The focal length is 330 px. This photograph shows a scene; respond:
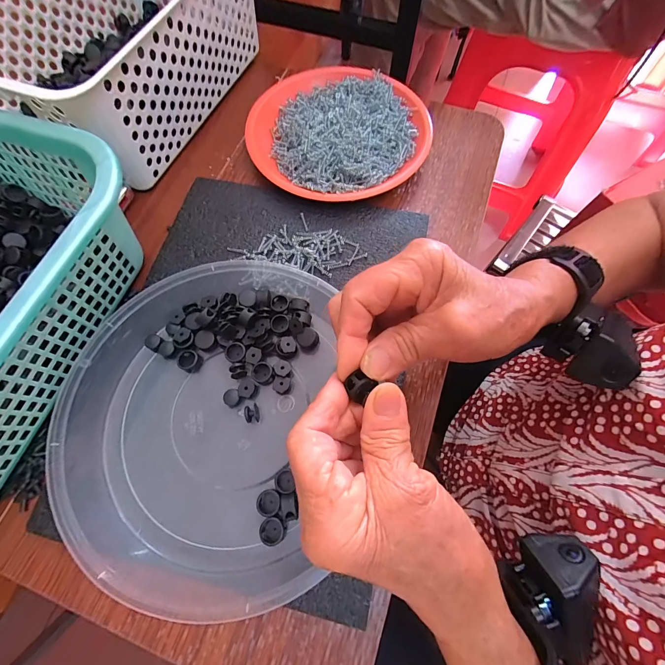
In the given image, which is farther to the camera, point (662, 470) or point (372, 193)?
point (372, 193)

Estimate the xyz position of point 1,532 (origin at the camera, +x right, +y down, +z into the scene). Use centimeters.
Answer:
(-25.2, 15.2, 24.8)

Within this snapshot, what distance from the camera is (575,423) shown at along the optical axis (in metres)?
0.24

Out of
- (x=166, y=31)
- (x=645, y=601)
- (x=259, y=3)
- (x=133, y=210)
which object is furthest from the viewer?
(x=259, y=3)

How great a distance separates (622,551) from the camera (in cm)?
18.4

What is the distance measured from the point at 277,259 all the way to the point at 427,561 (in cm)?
25.6

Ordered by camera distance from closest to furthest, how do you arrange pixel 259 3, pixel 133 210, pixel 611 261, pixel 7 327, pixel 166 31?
1. pixel 7 327
2. pixel 611 261
3. pixel 166 31
4. pixel 133 210
5. pixel 259 3

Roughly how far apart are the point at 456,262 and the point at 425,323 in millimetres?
34

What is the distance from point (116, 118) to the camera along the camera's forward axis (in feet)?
0.92

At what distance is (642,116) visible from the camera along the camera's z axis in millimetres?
883

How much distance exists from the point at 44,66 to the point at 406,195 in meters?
0.43

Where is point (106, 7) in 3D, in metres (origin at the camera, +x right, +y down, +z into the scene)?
(-0.276, -0.397, 0.399)

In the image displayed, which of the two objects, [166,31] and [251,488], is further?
[166,31]

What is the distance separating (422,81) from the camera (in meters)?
0.85

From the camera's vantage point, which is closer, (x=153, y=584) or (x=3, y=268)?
(x=153, y=584)

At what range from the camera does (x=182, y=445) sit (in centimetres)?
25.2

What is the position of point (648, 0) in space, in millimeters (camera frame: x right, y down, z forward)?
(462, -485, 476)

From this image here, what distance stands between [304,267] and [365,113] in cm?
18.6

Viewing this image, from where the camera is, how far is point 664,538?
0.17 m

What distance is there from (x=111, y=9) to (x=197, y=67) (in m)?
0.20

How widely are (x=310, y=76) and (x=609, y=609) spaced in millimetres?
519

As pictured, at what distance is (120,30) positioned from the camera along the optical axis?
1.363 ft

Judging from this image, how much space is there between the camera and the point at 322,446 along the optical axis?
148 mm
